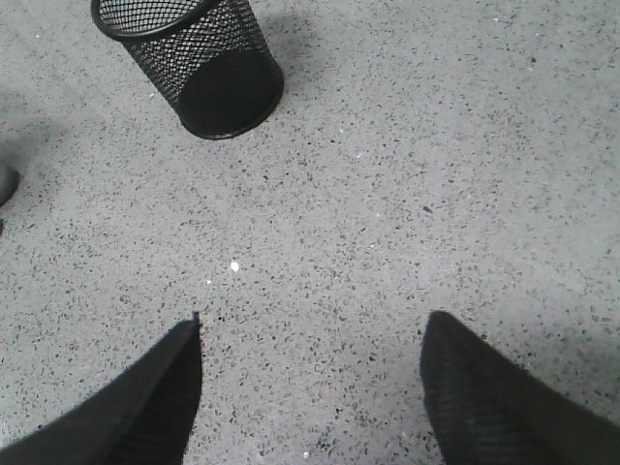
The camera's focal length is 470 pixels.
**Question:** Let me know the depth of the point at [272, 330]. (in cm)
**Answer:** Roughly 26.0 centimeters.

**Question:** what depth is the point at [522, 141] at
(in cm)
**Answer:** Roughly 27.3 centimeters.

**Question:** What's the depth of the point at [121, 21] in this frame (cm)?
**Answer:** Roughly 28.6 centimeters.

